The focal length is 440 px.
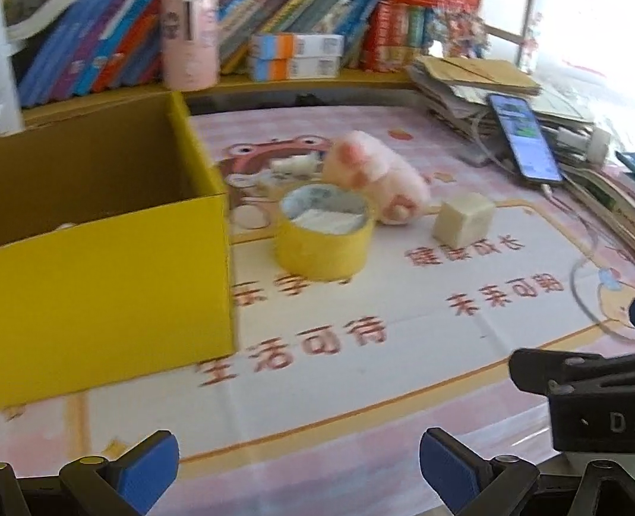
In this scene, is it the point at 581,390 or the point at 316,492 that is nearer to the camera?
the point at 581,390

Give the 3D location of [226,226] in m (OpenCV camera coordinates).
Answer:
(-0.047, -0.017, 0.225)

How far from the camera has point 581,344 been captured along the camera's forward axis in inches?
12.55

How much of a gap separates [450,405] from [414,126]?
51.9 centimetres

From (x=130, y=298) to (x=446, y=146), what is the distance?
53.1 cm

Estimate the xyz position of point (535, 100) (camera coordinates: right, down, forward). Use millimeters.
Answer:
(350, -268, 628)

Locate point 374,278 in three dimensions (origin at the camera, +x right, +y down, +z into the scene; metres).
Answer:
(0.046, 0.016, 0.360)

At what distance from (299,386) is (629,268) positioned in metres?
0.413

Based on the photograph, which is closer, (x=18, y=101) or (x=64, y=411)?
(x=64, y=411)

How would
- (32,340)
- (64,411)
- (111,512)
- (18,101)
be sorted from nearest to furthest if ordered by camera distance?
(111,512)
(32,340)
(64,411)
(18,101)

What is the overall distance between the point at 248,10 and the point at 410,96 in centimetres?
33.5

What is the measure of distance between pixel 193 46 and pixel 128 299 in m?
0.512

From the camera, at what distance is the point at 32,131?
0.323m

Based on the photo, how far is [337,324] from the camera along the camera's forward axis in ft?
1.031

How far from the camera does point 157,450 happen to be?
0.366ft

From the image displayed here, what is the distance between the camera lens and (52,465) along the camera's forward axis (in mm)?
203

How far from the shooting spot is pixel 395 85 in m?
0.769

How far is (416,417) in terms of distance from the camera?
0.838 feet

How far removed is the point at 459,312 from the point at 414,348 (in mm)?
60

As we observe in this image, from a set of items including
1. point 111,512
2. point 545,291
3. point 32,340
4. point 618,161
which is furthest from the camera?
point 618,161

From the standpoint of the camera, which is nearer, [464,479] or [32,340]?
[464,479]

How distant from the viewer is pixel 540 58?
1078 mm

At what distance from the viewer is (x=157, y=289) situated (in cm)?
22.7
